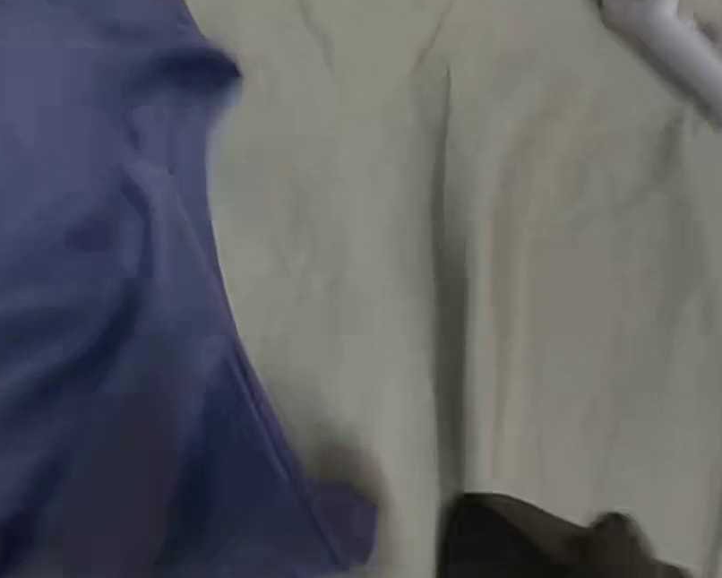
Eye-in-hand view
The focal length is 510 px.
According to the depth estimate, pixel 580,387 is 155 millimetres from the camera.
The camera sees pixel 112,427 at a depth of 127 millimetres.
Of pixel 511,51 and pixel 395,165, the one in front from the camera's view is pixel 395,165.
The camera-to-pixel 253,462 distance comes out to 131 millimetres.
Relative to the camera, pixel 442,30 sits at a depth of 235 millimetres.
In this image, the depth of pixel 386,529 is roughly 129 millimetres.
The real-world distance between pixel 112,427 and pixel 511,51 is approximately 238 millimetres.
